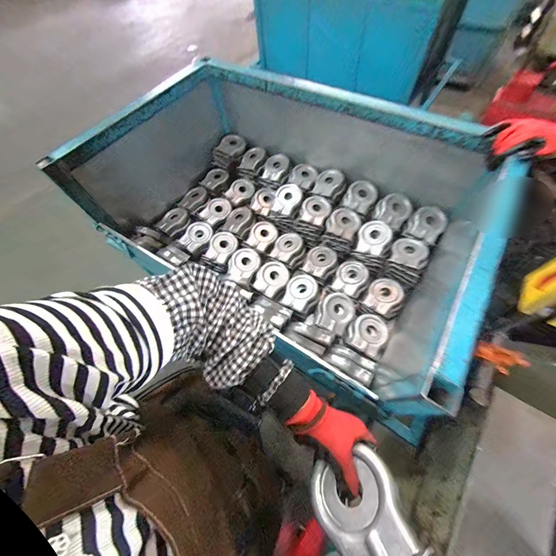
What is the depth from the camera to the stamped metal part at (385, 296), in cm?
74.6
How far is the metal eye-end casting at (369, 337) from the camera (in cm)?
69.9
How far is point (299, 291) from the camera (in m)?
0.753
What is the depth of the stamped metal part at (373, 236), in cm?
76.8
